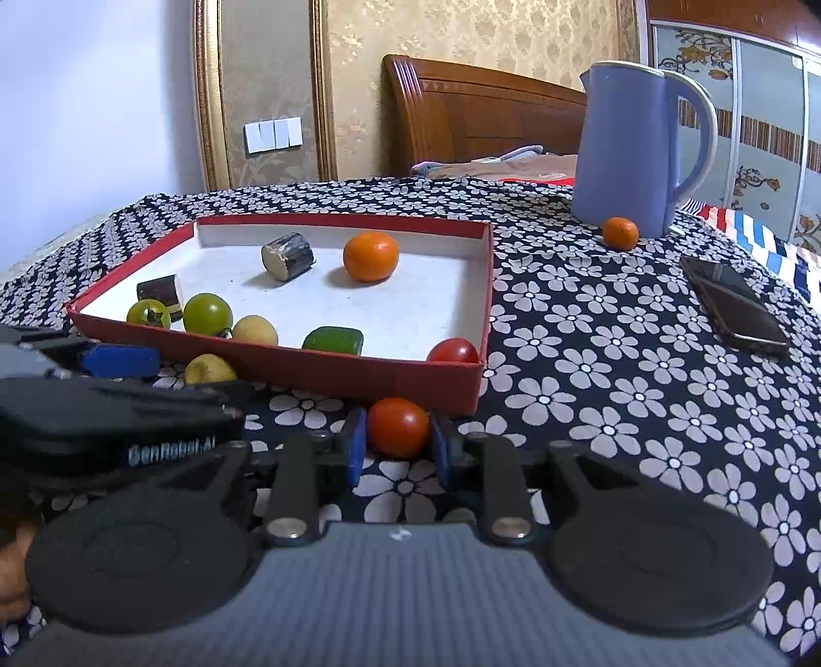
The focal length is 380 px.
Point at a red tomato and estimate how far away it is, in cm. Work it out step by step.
Pixel: (397, 422)
Endpoints: (395, 457), (399, 398)
Apparent size = √((399 − 395)² + (457 − 398)²) = 59 px
Actual size ≈ 2.3 cm
Distance = focal length × actual size ÷ apparent size = 380 × 2.3 ÷ 59 = 14.8 cm
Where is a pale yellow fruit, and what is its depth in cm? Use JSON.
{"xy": [203, 369], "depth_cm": 18.1}
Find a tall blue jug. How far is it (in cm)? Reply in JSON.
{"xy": [628, 151], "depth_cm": 38.5}
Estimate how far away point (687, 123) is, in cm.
224.7
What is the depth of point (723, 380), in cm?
18.1
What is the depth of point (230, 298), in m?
0.287
